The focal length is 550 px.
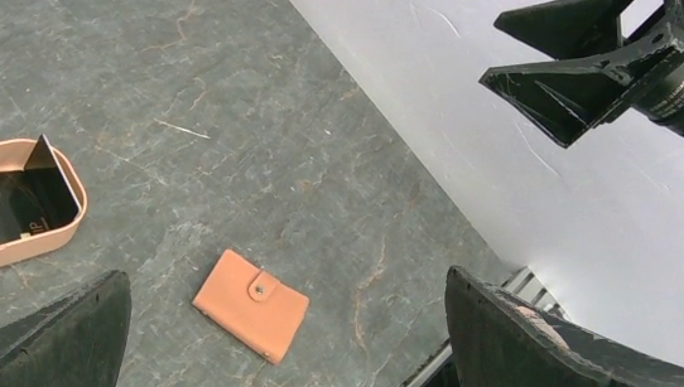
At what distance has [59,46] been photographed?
61.1cm

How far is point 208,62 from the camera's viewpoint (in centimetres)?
74.3

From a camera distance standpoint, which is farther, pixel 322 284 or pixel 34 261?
pixel 322 284

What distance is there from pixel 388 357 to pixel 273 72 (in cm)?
44.2

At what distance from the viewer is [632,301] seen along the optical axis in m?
0.813

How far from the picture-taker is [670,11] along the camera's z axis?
0.388 metres

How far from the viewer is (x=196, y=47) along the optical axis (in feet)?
2.448

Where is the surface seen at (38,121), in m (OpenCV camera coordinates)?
(-0.313, -0.074, 0.537)

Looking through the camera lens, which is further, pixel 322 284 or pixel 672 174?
pixel 672 174

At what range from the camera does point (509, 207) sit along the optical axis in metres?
0.878

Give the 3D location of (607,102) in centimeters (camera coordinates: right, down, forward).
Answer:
(18.1, -6.2, 39.4)

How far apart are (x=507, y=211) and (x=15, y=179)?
27.20 inches

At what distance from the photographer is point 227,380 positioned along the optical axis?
19.55 inches

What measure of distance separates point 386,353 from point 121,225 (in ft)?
1.068

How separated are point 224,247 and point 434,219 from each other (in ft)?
1.187

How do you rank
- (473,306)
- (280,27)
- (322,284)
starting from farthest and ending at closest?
1. (280,27)
2. (322,284)
3. (473,306)

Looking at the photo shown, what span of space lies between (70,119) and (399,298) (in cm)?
43.8

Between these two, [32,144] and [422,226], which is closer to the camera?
[32,144]

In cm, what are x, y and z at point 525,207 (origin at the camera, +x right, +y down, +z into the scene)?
(27.9, 2.2, 86.4)

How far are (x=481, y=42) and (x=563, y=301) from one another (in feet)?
1.373

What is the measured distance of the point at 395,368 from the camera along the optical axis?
0.618 m

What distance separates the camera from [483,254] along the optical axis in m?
0.848

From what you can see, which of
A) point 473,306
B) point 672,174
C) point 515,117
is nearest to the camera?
point 473,306
